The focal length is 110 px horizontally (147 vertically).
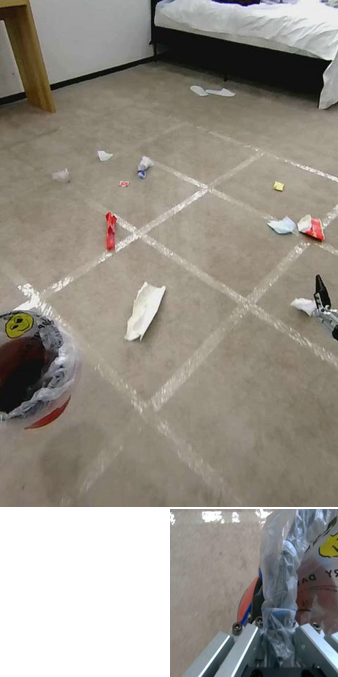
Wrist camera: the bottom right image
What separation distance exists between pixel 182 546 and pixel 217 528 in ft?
0.489

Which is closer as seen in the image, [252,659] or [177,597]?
[252,659]

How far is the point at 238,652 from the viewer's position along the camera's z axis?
0.229 feet

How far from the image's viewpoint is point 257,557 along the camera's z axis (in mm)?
525

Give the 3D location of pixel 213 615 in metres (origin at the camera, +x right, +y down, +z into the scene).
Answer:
(-0.145, 0.060, 0.420)

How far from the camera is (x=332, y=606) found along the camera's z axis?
19.5 cm

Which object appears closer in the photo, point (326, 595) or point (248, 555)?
point (326, 595)

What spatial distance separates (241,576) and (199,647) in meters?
0.246

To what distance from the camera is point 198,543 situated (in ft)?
1.482

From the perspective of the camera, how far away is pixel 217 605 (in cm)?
43.1

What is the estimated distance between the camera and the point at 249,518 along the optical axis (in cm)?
55.4

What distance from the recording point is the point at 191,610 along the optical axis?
1.312 ft

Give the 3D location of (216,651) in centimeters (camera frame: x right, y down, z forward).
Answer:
(-2.4, 2.8, 7.3)

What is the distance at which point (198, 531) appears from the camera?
18.12 inches

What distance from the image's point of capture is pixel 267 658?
0.300 feet

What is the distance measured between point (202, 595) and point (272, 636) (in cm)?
38.7

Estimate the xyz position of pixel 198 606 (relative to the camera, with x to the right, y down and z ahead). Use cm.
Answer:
(-19.5, 3.6, 40.9)

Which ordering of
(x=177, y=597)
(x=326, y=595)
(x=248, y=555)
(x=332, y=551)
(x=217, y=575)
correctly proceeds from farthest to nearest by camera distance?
(x=248, y=555) → (x=217, y=575) → (x=177, y=597) → (x=326, y=595) → (x=332, y=551)

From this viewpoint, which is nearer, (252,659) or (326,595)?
(252,659)

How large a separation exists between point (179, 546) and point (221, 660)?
46.0cm

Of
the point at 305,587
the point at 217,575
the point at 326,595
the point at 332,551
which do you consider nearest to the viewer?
the point at 332,551

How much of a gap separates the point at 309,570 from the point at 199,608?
1.201 ft
